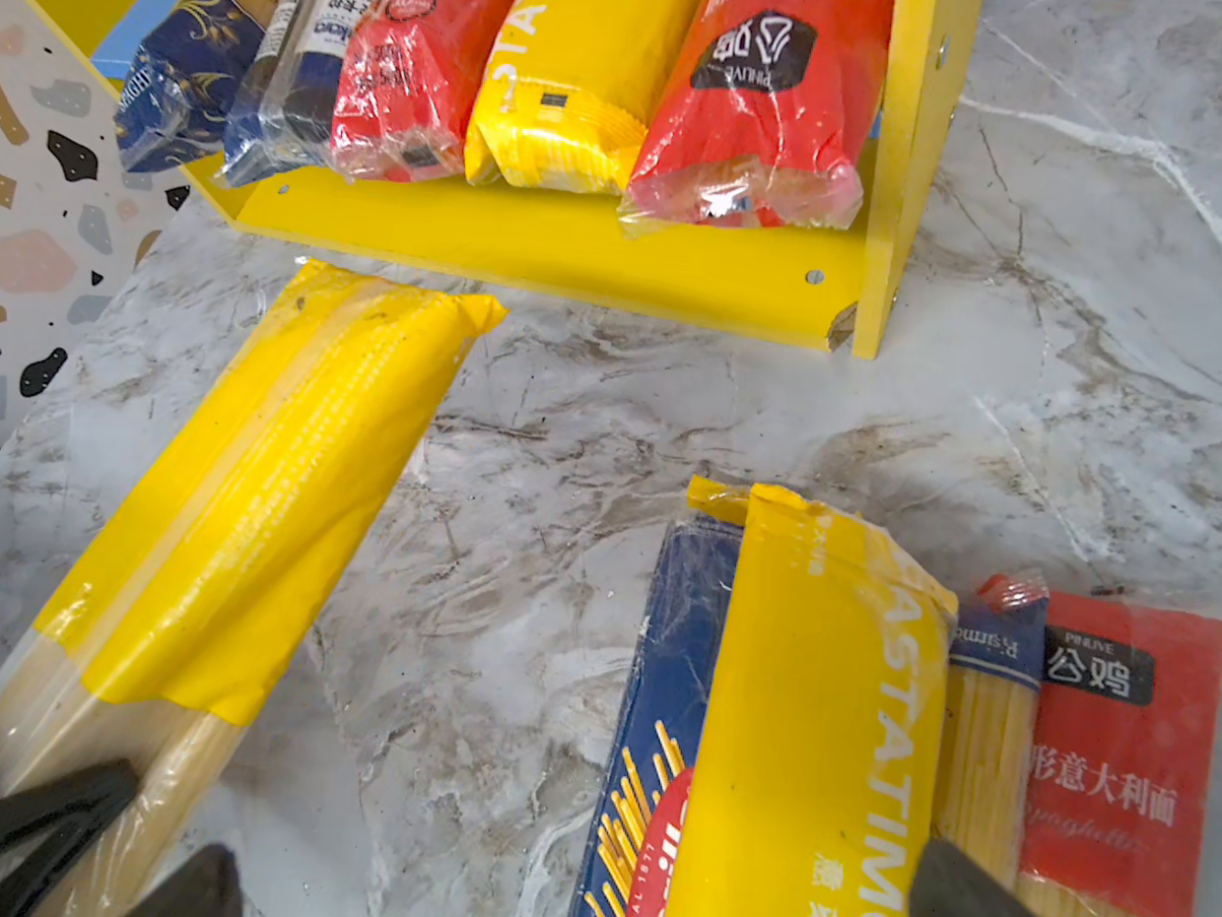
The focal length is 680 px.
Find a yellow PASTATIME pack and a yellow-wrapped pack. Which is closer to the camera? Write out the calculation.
Yellow PASTATIME pack: pixel (805, 831), depth ≈ 21.8 cm
Yellow-wrapped pack: pixel (148, 661), depth ≈ 19.3 cm
Depths: 19.3 < 21.8
Closer: yellow-wrapped pack
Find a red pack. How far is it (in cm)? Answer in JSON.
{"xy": [419, 48], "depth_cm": 26.5}
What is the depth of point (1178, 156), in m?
0.363
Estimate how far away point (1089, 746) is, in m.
0.244
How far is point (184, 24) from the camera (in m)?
0.324
